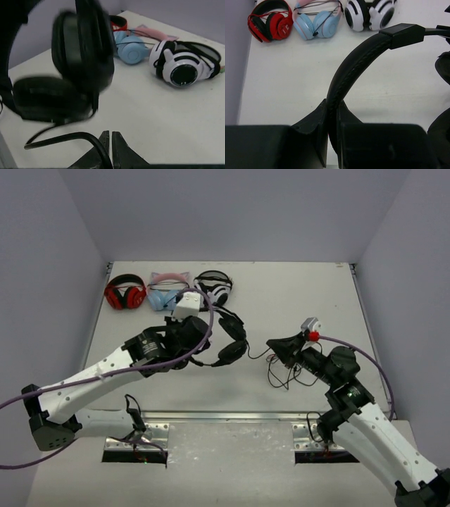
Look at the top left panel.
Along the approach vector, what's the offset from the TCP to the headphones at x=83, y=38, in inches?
~3.5 in
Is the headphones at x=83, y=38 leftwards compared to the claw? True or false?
true
